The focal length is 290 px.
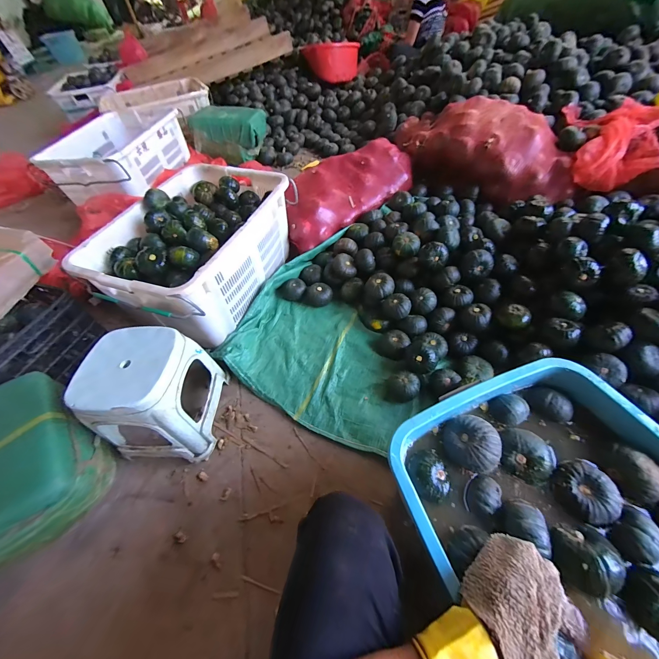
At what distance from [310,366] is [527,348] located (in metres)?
0.651

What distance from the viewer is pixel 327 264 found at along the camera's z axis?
46.00 inches

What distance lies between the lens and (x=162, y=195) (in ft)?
3.358

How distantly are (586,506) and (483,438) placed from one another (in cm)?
17.5

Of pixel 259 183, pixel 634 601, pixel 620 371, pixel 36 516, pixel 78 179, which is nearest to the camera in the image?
pixel 634 601

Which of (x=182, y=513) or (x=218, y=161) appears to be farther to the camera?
(x=218, y=161)

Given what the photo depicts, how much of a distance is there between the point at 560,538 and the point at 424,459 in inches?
8.72

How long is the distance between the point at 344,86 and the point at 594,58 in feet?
4.739

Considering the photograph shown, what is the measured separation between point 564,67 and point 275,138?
5.136ft

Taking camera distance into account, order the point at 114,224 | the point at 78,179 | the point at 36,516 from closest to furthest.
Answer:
the point at 36,516
the point at 114,224
the point at 78,179

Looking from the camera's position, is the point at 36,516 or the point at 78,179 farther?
the point at 78,179

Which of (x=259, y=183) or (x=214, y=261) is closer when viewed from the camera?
(x=214, y=261)

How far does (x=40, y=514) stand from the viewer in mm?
589

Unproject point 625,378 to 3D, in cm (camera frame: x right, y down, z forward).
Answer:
(73.1, 12.0, 70.9)

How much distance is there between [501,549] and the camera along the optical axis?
39.1cm

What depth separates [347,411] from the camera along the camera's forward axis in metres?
0.874

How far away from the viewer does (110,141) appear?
5.061 ft

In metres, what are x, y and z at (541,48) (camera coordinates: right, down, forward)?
(1.010, -1.336, 1.366)

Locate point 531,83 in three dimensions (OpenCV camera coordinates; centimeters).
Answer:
(90.6, -110.7, 129.3)

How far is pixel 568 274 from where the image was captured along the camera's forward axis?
0.811 metres

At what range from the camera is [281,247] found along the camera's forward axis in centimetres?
118.3

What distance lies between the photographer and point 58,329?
846 mm

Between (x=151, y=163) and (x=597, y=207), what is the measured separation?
6.104 ft
